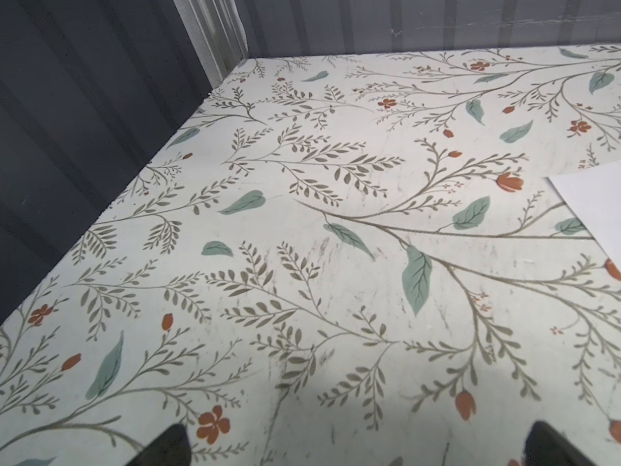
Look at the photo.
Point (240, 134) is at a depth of 12.0 inches.
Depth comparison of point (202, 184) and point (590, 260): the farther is point (202, 184).
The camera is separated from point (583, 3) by 11.5 inches.
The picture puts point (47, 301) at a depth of 8.9 inches.
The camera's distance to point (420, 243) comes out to 7.3 inches.
